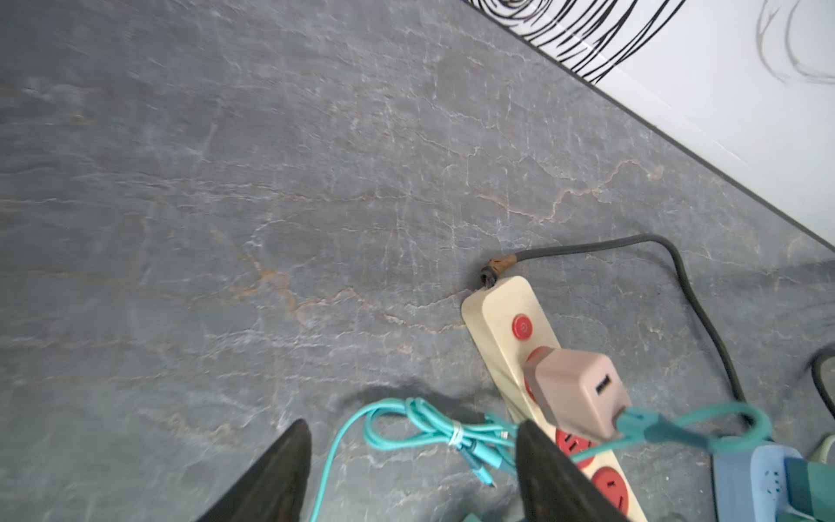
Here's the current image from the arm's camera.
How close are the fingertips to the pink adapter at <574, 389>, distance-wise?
roughly 102mm
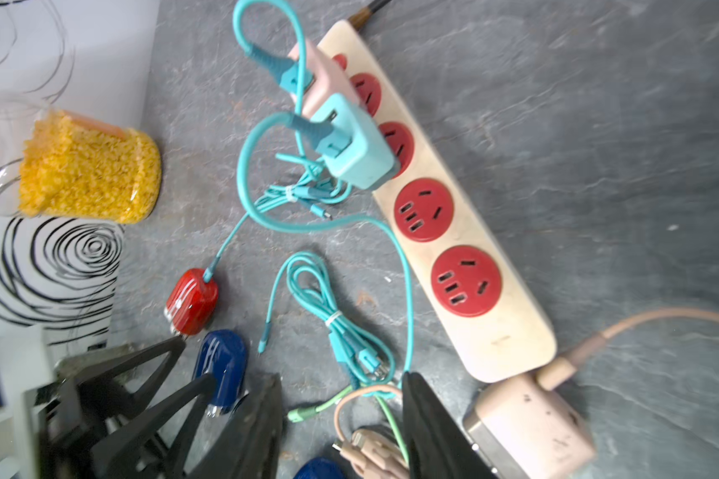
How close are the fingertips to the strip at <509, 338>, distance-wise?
roughly 100mm
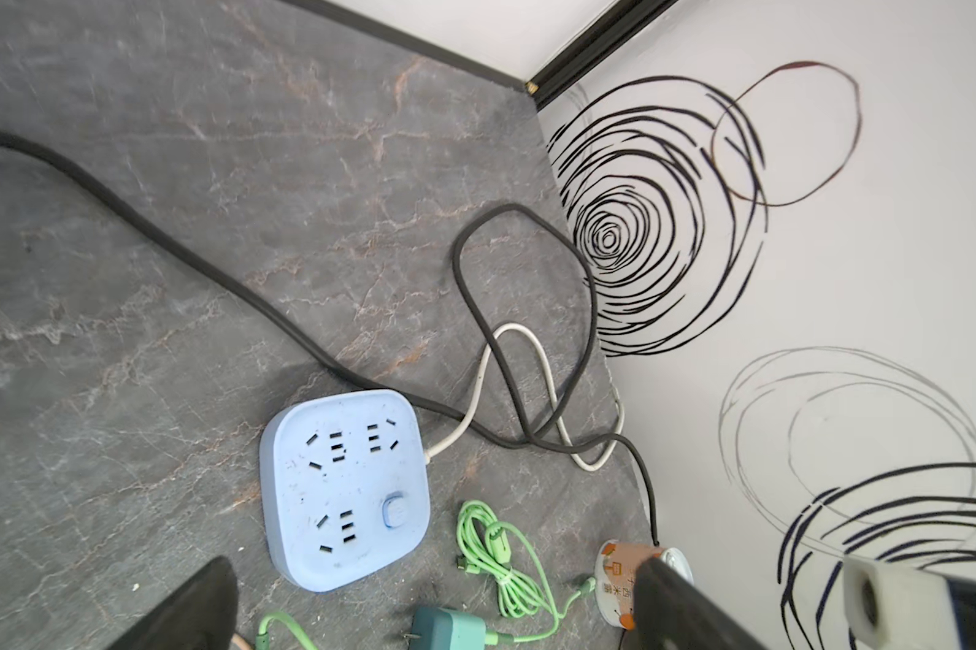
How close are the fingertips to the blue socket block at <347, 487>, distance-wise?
roughly 155mm
